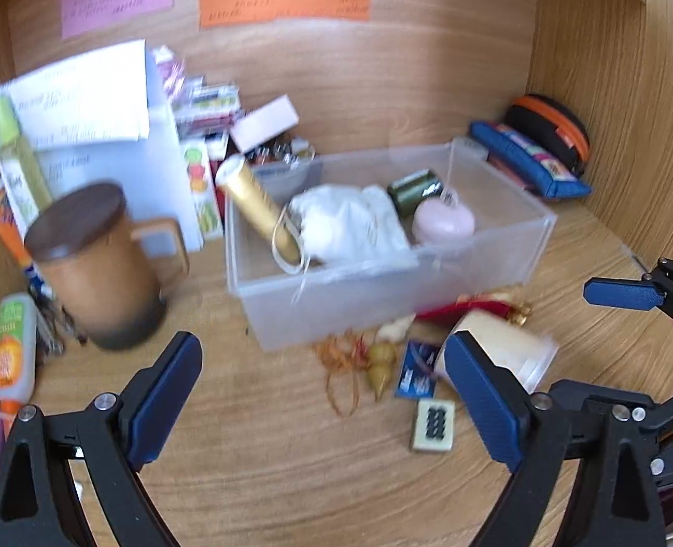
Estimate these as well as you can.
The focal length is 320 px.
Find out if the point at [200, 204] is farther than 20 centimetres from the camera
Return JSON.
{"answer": true}
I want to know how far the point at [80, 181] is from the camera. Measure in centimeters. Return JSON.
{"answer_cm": 22.1}
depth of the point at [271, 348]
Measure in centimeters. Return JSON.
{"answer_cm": 22.3}
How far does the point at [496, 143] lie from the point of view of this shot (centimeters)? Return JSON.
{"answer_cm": 41.3}
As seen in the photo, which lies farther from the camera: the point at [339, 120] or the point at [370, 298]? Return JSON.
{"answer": "point at [339, 120]"}
